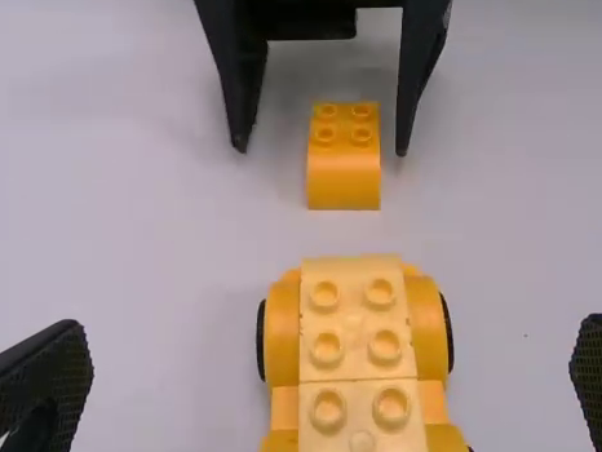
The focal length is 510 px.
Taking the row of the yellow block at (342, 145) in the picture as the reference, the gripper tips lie below it.
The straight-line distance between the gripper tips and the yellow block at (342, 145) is 5.2 inches.
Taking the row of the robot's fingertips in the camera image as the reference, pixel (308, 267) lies above it.
